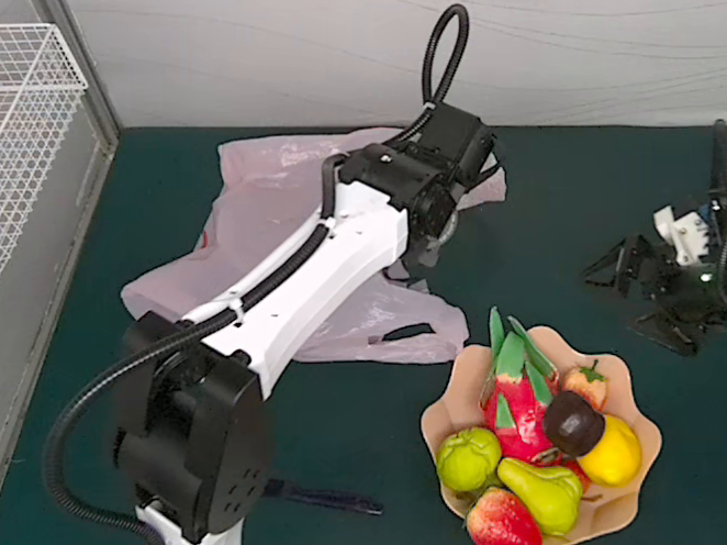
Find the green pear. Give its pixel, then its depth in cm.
(551, 496), 80.4 cm
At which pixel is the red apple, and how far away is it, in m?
(496, 518), 0.770 m
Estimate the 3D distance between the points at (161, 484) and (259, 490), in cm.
6.2
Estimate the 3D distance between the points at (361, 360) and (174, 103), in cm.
55.1
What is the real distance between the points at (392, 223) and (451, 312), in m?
0.34
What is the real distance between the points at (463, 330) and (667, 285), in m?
0.25
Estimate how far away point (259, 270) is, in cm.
54.6
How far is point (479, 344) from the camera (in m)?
0.93
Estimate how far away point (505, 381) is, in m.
0.87
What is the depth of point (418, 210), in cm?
63.3
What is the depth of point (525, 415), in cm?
84.4
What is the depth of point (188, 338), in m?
0.48
